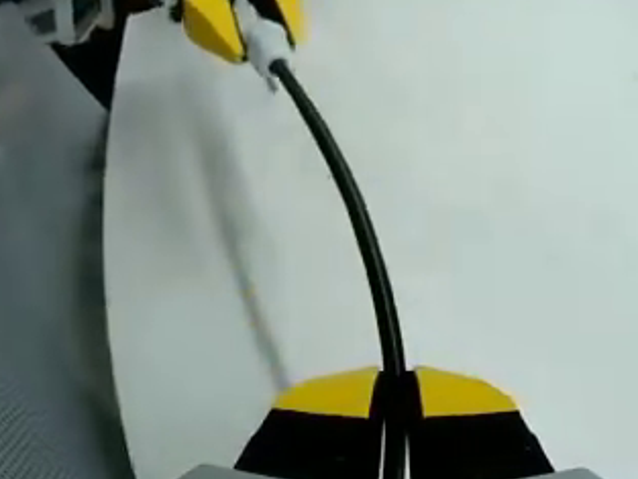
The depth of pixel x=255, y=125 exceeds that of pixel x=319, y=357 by 133 mm.
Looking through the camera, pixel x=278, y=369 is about 230 mm away.
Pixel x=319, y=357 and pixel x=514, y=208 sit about 169 mm from each other.
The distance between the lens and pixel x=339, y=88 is 392 mm.
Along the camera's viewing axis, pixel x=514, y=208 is 282 mm out.
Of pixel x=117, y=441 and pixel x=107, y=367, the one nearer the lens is pixel x=117, y=441.
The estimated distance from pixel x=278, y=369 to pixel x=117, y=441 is 109 mm.
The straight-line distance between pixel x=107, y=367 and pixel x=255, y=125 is 234 mm.
